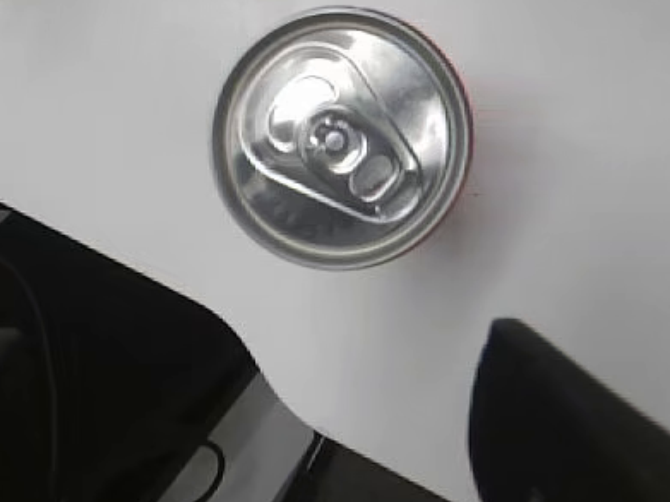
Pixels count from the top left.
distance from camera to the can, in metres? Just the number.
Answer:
0.172
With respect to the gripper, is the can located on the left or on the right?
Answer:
right
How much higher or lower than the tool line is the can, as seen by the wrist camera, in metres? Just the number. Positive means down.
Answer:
-0.017
